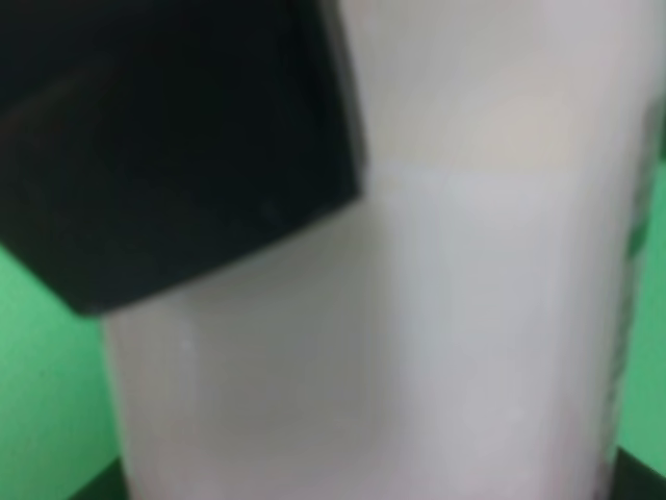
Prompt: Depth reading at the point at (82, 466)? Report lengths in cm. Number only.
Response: 28.3

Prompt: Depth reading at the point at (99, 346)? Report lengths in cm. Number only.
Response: 30.0

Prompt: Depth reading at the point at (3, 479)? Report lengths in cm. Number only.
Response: 27.8

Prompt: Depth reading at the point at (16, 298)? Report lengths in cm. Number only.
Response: 30.5

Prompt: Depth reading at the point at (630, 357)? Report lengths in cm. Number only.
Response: 29.3

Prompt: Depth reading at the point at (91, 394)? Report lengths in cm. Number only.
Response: 29.3

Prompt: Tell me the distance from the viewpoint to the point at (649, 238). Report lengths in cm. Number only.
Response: 31.5

